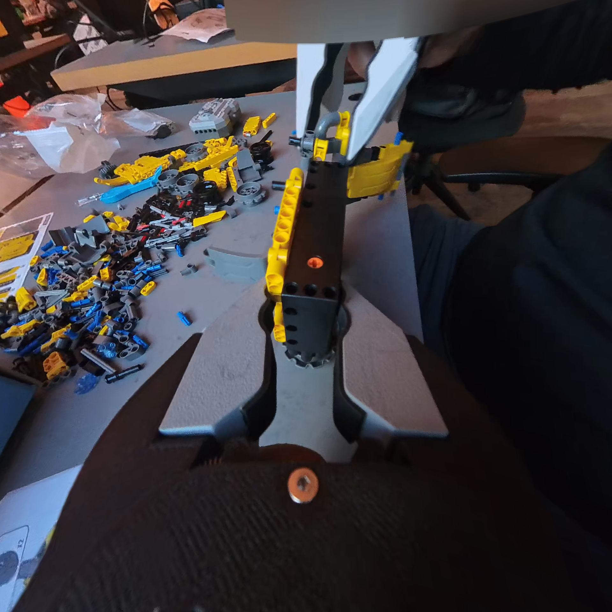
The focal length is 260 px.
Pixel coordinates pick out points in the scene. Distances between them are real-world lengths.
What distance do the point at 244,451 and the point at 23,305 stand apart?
1.081 ft

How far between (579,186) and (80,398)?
0.40 metres

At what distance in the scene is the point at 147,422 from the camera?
0.212 feet

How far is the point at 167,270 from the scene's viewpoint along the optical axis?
0.26 meters

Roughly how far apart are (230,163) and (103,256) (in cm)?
21.0

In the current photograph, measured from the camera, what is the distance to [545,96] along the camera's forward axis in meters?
1.73

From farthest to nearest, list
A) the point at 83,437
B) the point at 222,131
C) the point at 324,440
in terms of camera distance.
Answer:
1. the point at 222,131
2. the point at 83,437
3. the point at 324,440

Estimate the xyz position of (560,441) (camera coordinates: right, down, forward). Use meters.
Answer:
(0.168, 0.090, 0.170)

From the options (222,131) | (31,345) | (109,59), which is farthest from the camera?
(109,59)

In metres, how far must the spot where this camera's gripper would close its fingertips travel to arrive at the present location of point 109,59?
0.82

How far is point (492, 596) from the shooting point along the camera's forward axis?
1.49 inches

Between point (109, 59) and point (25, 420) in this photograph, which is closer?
point (25, 420)

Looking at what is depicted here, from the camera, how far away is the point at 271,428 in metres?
0.16

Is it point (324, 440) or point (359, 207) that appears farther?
point (359, 207)

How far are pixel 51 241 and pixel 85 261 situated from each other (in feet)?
0.29

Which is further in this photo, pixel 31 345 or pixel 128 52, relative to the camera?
pixel 128 52

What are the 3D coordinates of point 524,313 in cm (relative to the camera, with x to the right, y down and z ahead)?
(16.4, 0.5, 19.3)

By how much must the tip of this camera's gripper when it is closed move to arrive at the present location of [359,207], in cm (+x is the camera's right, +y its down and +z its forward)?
(5.9, -9.4, 13.0)

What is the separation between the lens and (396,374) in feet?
0.26

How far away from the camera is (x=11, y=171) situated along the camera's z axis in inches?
14.33

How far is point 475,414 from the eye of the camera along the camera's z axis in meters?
0.07

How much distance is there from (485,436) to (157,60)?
30.96 inches

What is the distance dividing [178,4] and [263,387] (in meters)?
1.21

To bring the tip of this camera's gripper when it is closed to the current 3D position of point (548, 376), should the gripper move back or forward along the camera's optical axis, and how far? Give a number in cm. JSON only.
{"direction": "forward", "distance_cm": 2.1}

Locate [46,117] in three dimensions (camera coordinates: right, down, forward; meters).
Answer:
(-0.452, -0.329, 0.448)

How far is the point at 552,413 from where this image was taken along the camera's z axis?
172mm

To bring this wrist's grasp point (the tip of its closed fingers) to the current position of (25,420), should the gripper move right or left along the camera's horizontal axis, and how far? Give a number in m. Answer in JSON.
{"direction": "left", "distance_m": 0.209}
